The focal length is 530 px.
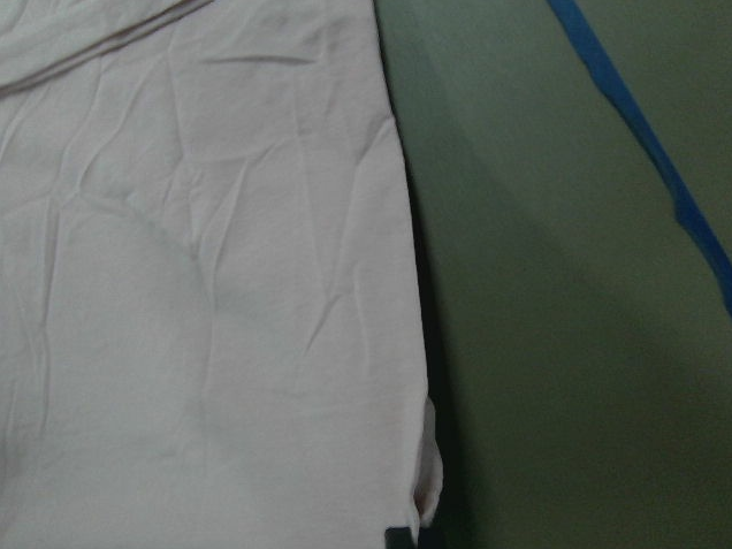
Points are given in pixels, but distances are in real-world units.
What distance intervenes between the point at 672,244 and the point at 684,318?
1.16 inches

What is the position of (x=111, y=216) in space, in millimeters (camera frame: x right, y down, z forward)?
(-136, -31, 284)

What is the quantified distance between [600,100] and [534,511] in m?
0.175

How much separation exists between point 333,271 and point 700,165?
15.8 centimetres

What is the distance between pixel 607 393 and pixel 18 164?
1.075 feet

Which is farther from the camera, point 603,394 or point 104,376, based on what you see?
point 104,376

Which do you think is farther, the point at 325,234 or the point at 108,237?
the point at 108,237

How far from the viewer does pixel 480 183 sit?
0.234 meters

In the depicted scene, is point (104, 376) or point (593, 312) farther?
point (104, 376)

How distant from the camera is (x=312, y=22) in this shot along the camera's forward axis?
0.845 feet

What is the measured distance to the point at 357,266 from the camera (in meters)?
0.244

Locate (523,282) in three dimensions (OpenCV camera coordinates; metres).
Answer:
(0.067, 0.003, 0.228)

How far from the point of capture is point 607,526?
21.7 centimetres

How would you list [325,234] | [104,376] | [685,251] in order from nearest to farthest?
[685,251]
[325,234]
[104,376]

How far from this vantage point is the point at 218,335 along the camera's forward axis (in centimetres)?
26.4

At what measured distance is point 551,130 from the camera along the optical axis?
0.743ft

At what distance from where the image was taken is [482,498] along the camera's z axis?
0.757 feet

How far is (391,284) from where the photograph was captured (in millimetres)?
237

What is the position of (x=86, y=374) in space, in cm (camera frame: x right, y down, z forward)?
(-14.9, 5.3, 28.5)

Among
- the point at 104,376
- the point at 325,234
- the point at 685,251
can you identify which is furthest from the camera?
the point at 104,376

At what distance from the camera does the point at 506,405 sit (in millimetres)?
228
